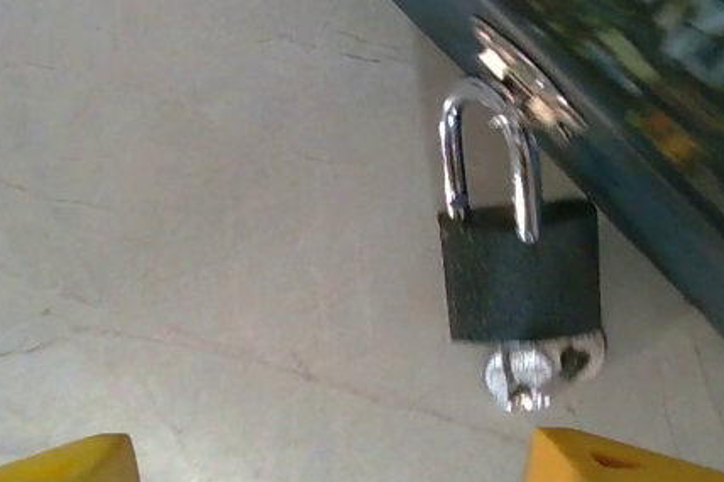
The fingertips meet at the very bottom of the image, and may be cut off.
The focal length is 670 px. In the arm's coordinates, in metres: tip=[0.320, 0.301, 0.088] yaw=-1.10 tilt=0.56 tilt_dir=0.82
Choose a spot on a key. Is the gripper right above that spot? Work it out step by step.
Key: at (538, 366)
Going straight down, the gripper lands at: (389, 380)
Error right in the picture ~ 0.035 m
Error up in the picture ~ 0.005 m
Picture right, in the arm's axes = (cos(yaw), sin(yaw)) = (cos(-1.10), sin(-1.10)) = (0.454, -0.891)
Picture up, in the arm's axes = (-sin(yaw), cos(yaw)) = (0.891, 0.454)
Move = error right * picture right + error up * picture up = 0.035 * (0.454, -0.891) + 0.005 * (0.891, 0.454) = (0.020, -0.029) m
New position = tip + move = (0.320, 0.301) + (0.020, -0.029) = (0.340, 0.272) m
Length of the move = sqrt(0.020**2 + (-0.029)**2) = 0.035 m
Lined up (within 0.02 m)? 0.035 >= 0.02, so no
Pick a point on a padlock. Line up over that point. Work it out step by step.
Padlock: at (521, 271)
Going straight down, the gripper lands at: (389, 380)
Error right in the picture ~ 0.031 m
Error up in the picture ~ 0.027 m
Picture right, in the arm's axes = (cos(yaw), sin(yaw)) = (cos(-1.10), sin(-1.10)) = (0.454, -0.891)
Picture up, in the arm's axes = (-sin(yaw), cos(yaw)) = (0.891, 0.454)
Move = error right * picture right + error up * picture up = 0.031 * (0.454, -0.891) + 0.027 * (0.891, 0.454) = (0.038, -0.015) m
New position = tip + move = (0.320, 0.301) + (0.038, -0.015) = (0.358, 0.286) m
Length of the move = sqrt(0.038**2 + (-0.015)**2) = 0.041 m
Already lined up (within 0.02 m)? 0.041 >= 0.02, so no
